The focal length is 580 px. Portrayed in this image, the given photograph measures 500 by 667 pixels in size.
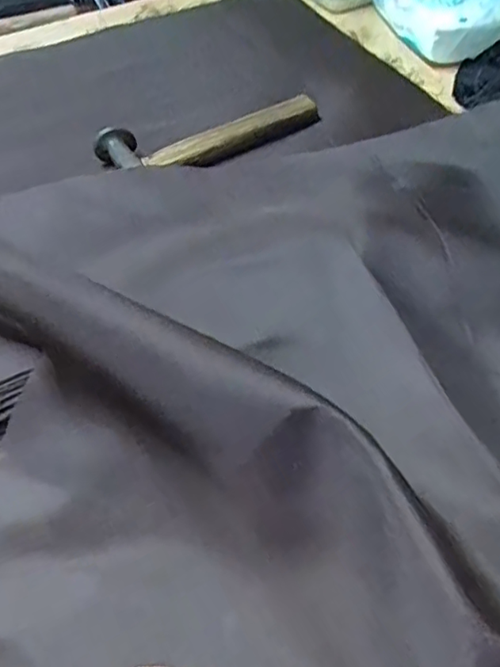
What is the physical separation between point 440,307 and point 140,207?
24.4cm

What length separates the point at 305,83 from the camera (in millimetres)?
616

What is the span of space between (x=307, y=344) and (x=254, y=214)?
0.12 metres

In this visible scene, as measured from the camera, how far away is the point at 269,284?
15.37 inches

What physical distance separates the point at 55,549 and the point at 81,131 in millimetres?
421

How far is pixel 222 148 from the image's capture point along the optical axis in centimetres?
52.7

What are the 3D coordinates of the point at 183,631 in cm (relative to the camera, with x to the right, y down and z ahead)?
(-3.3, 14.5, 29.8)

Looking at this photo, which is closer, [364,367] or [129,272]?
[364,367]

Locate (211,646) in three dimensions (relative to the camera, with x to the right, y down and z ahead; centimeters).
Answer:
(-1.9, 14.9, 29.2)

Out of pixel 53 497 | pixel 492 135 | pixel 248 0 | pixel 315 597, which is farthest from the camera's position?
pixel 248 0

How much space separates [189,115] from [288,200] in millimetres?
213

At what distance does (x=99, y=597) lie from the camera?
1.014 feet

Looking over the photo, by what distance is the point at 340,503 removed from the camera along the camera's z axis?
272 millimetres

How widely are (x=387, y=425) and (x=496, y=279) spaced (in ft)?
0.46

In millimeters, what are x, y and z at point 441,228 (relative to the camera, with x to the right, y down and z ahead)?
(141, -77, 420)

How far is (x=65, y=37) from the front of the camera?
79.0cm

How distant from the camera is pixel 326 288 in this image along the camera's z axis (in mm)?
381

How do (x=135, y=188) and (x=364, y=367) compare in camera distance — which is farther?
(x=135, y=188)

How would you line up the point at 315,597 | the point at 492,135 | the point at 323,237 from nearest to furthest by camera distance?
the point at 315,597 → the point at 323,237 → the point at 492,135

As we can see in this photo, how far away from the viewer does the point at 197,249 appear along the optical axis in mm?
430

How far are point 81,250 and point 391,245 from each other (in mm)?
232

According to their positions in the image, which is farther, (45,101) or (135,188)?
(45,101)

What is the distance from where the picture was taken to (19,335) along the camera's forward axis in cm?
37.3
